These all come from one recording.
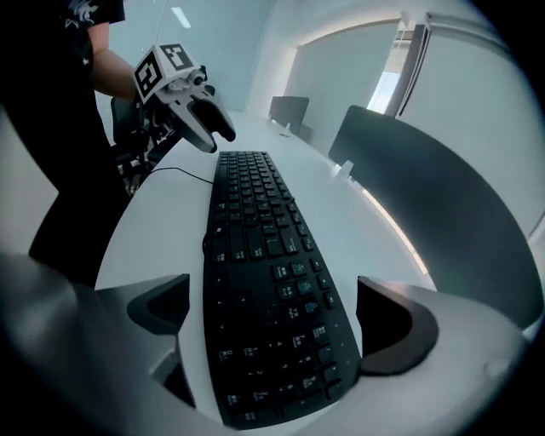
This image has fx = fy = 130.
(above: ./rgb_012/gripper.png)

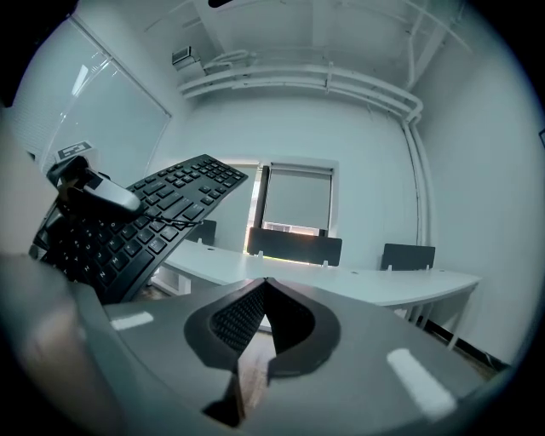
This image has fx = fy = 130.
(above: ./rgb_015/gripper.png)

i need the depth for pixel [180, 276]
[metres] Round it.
0.57 m
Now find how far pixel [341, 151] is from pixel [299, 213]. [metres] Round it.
0.81 m
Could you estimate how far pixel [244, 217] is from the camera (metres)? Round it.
1.32 m
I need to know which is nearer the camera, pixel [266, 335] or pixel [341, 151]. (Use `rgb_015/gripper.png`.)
Pixel [266, 335]
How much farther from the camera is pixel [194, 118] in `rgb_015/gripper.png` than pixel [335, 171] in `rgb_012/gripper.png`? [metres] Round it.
1.09 m
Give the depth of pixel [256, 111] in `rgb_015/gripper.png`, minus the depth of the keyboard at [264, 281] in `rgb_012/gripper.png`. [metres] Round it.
1.26 m
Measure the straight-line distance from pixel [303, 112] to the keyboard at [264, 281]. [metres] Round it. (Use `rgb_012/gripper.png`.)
0.86 m
